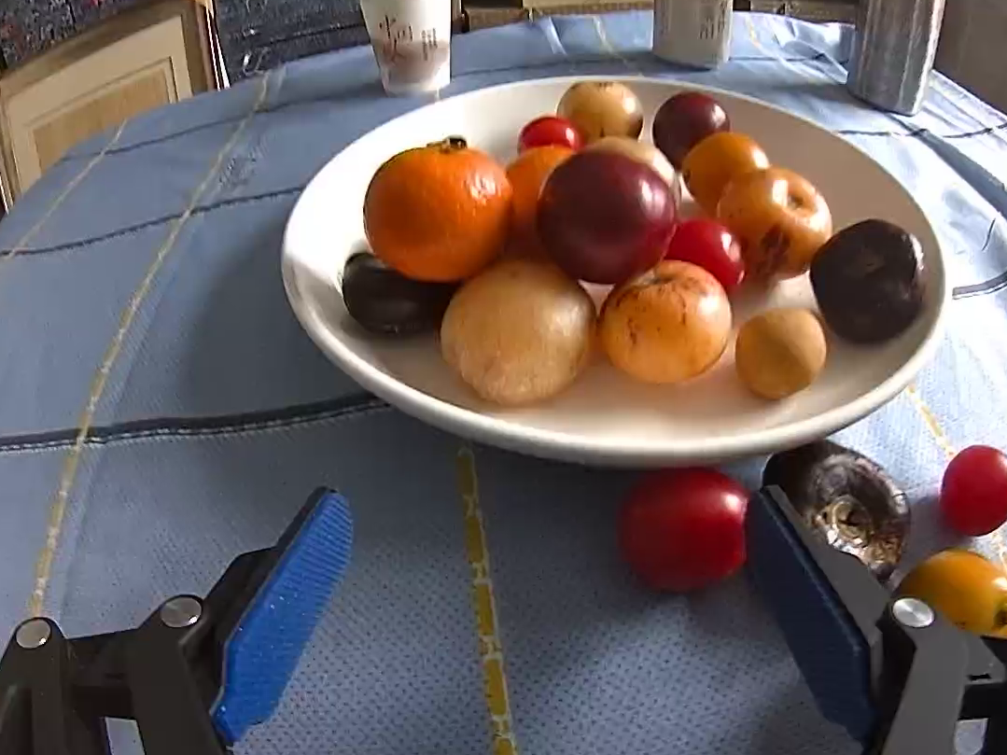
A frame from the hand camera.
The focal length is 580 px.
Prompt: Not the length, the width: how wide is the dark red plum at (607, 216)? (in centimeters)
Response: 3.9 centimeters

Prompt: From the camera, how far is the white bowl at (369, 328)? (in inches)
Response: 6.9 inches

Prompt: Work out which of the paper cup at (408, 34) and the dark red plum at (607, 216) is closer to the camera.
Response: the dark red plum

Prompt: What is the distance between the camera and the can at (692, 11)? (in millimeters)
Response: 385 millimeters

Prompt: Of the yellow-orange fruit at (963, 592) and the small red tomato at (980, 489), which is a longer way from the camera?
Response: the small red tomato

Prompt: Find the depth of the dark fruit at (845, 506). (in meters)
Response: 0.126 meters

